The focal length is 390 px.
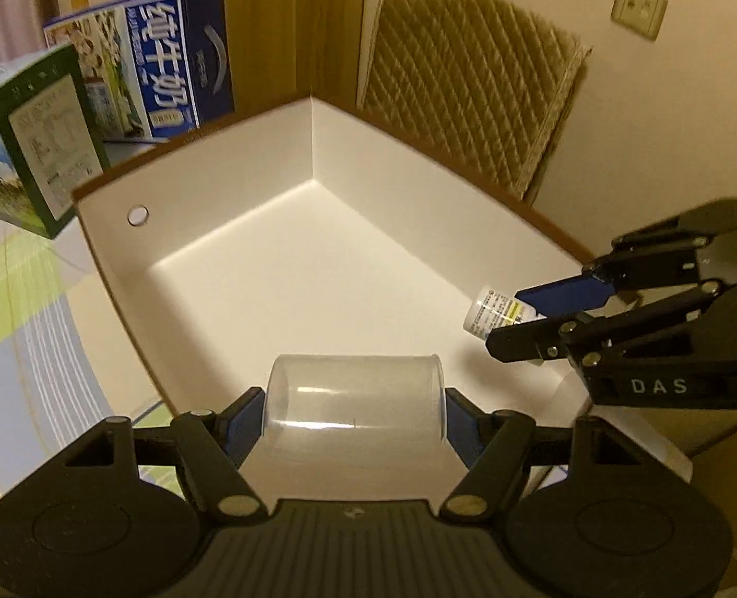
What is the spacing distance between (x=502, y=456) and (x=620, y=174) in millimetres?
721

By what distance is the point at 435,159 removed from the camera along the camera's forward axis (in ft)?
0.927

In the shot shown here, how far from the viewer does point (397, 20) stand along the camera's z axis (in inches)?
24.15

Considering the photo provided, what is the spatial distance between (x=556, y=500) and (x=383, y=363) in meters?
0.091

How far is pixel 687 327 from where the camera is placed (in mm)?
96

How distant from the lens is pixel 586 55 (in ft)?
1.486

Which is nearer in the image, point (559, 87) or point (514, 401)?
point (514, 401)

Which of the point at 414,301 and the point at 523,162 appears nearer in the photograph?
the point at 414,301

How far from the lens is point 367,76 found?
28.88 inches

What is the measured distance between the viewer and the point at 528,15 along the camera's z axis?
1.548 ft

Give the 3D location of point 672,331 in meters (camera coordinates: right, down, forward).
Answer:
(0.101, 0.011, 0.100)

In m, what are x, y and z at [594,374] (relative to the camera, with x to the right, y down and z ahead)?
(0.076, 0.025, 0.114)

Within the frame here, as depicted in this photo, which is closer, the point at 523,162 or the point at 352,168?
the point at 352,168

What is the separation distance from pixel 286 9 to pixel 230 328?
2.055ft

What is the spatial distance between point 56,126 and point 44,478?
1.396ft

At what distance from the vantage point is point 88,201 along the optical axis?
0.237 meters

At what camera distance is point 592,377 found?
4.54 inches

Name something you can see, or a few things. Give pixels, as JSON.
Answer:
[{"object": "clear plastic cup", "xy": [355, 413]}]
